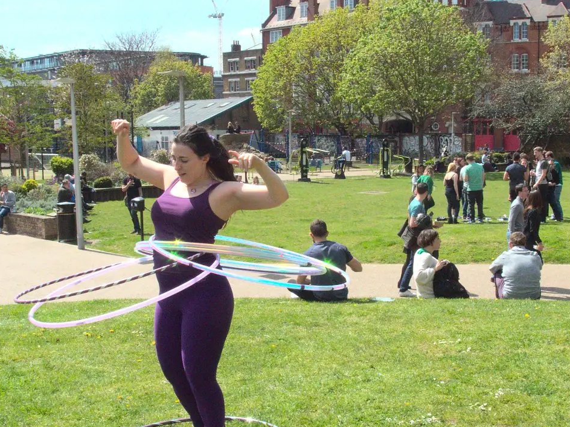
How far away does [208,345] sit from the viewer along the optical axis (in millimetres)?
4580

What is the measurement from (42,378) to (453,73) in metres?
45.1

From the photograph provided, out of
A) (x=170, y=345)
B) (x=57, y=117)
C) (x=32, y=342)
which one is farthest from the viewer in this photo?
(x=57, y=117)

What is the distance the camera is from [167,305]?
4.71 metres

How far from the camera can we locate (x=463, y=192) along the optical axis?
20.1 meters

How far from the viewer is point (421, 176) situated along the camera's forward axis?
17257mm

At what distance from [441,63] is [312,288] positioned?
44890mm

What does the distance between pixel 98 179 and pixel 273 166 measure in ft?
54.7

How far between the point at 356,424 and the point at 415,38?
148 ft

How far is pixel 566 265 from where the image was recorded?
14066 mm

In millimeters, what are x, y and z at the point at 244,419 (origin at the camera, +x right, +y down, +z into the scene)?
(-308, 1568, 5603)

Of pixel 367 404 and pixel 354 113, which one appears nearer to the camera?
pixel 367 404

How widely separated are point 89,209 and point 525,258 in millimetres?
18786

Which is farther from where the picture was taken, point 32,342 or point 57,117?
point 57,117

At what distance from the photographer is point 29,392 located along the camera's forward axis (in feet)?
20.9

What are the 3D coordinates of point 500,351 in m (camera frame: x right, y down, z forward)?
(2.12, 1.36, 7.07)

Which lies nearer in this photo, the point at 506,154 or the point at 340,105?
the point at 506,154

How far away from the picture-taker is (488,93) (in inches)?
2508

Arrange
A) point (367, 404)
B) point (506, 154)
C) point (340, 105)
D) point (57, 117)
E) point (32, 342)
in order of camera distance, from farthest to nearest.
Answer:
point (340, 105), point (506, 154), point (57, 117), point (32, 342), point (367, 404)

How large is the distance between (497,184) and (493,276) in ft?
82.0

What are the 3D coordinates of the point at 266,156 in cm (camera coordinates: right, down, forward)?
(-131, -419, 5429)

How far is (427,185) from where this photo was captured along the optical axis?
12451 mm

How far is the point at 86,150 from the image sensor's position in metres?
43.9
